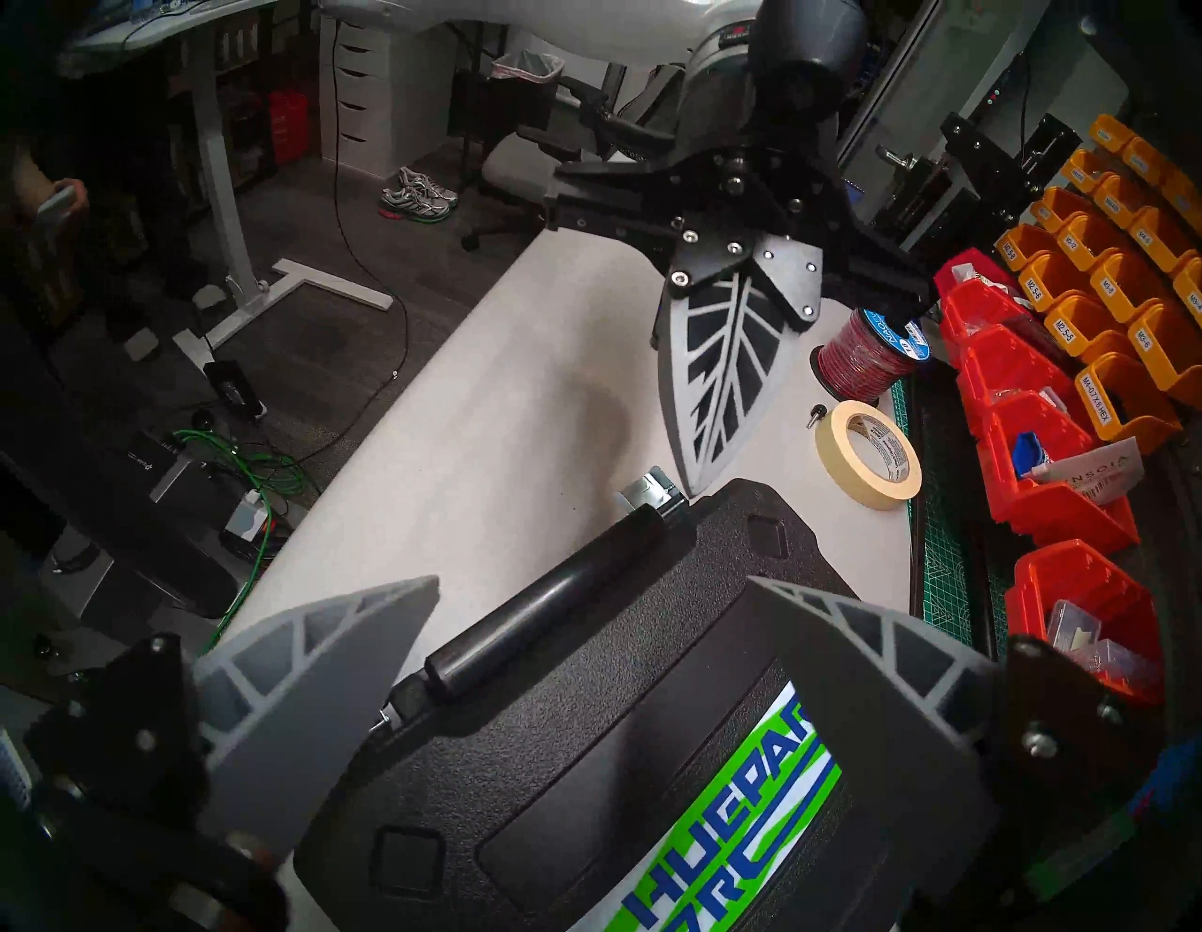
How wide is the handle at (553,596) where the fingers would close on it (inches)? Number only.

0.7

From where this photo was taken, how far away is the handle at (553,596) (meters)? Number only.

0.174

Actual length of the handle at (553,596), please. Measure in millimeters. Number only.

115

